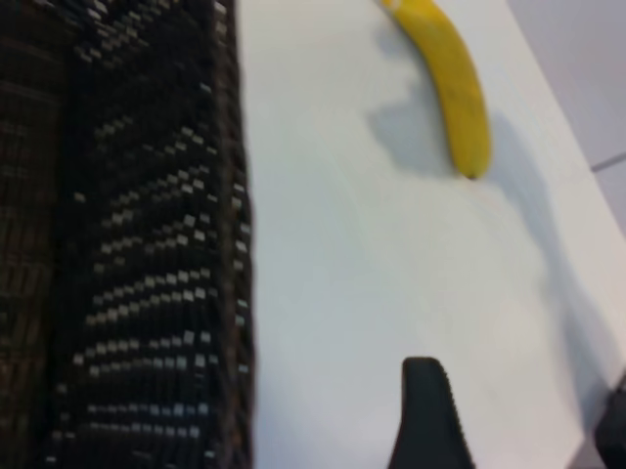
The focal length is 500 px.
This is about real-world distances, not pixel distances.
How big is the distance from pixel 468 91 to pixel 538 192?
168 mm

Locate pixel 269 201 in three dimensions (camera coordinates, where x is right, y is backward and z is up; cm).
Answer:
(-2.5, -25.6, 1.0)

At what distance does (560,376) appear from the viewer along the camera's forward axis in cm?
41.7

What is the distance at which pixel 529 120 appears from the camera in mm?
532

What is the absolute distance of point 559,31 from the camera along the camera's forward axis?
1.863 feet

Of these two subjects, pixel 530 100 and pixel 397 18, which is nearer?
pixel 397 18

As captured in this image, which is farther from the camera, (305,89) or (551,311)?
(551,311)

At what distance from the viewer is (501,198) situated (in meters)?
0.434

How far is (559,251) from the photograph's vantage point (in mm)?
490

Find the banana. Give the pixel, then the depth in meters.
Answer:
(452, 93), 0.380 meters

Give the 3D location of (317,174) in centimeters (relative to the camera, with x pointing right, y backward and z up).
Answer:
(-0.1, -28.5, 2.7)

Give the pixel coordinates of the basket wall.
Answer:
(148, 245)

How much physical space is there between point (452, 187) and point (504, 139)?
0.408ft

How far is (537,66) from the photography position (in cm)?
58.9

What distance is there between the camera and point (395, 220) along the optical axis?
324mm

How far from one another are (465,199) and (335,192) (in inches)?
5.67

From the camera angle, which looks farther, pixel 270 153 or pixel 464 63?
pixel 464 63

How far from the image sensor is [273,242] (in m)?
0.251

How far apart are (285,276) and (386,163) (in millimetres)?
122
